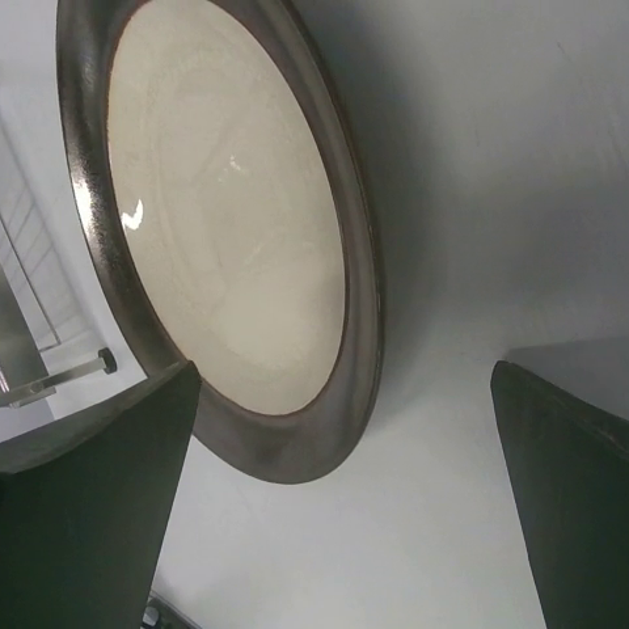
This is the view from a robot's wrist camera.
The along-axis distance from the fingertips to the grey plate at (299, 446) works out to 0.9 cm.
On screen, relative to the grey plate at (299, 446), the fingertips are higher.
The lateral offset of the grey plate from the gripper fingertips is 1.7 cm left.
